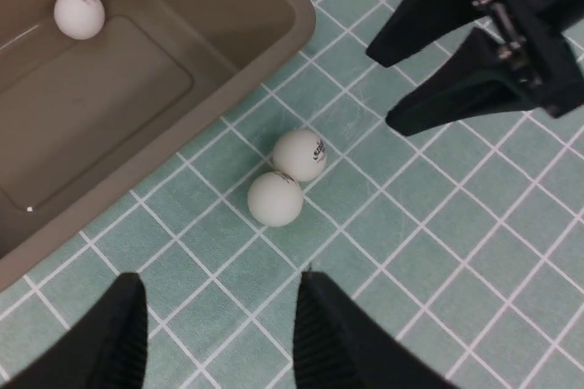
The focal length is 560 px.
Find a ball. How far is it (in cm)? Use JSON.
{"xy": [275, 198], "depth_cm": 38.2}
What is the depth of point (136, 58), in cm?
46.1
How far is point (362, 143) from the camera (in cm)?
44.7
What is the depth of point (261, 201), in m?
0.386
